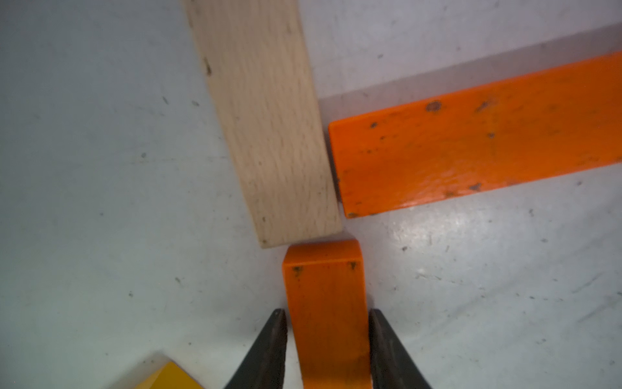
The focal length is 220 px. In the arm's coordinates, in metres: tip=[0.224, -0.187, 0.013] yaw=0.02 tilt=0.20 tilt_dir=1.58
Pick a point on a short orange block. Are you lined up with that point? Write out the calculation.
Short orange block: pixel (325, 279)
Going straight down, the gripper lands at: (322, 319)
Gap right in the picture ≈ 0.001 m
Gap up in the picture ≈ 0.028 m
Picture right, in the arm's axes = (cos(yaw), sin(yaw)) = (cos(0.02), sin(0.02)) = (1.000, 0.020)
Picture up, in the arm's axes = (-sin(yaw), cos(yaw)) = (-0.020, 1.000)
Move = gap right · picture right + gap up · picture up = 0.001 · (1.000, 0.020) + 0.028 · (-0.020, 1.000) = (0.000, 0.028) m
Goal = tip + move = (0.224, -0.187) + (0.000, 0.028) = (0.224, -0.159) m
Length of the move = √(0.000² + 0.028²) = 0.028 m
Lined up (within 0.02 m)? 0.028 ≥ 0.02, so no
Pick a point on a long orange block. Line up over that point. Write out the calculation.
Long orange block: pixel (478, 141)
Going straight down, the gripper lands at: (322, 319)
Gap right in the picture ≈ 0.045 m
Gap up in the picture ≈ 0.071 m
Picture right, in the arm's axes = (cos(yaw), sin(yaw)) = (cos(0.02), sin(0.02)) = (1.000, 0.020)
Picture up, in the arm's axes = (-sin(yaw), cos(yaw)) = (-0.020, 1.000)
Move = gap right · picture right + gap up · picture up = 0.045 · (1.000, 0.020) + 0.071 · (-0.020, 1.000) = (0.044, 0.072) m
Goal = tip + move = (0.224, -0.187) + (0.044, 0.072) = (0.268, -0.115) m
Length of the move = √(0.044² + 0.072²) = 0.084 m
Lined up before moving (within 0.02 m)? 0.084 ≥ 0.02, so no
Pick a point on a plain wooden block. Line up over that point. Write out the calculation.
Plain wooden block: pixel (269, 128)
Going straight down, the gripper lands at: (322, 319)
Gap right in the picture ≈ -0.014 m
Gap up in the picture ≈ 0.075 m
Picture right, in the arm's axes = (cos(yaw), sin(yaw)) = (cos(0.02), sin(0.02)) = (1.000, 0.020)
Picture up, in the arm's axes = (-sin(yaw), cos(yaw)) = (-0.020, 1.000)
Move = gap right · picture right + gap up · picture up = -0.014 · (1.000, 0.020) + 0.075 · (-0.020, 1.000) = (-0.015, 0.075) m
Goal = tip + move = (0.224, -0.187) + (-0.015, 0.075) = (0.209, -0.112) m
Length of the move = √((-0.015)² + 0.075²) = 0.076 m
Lined up before moving (within 0.02 m)? 0.076 ≥ 0.02, so no
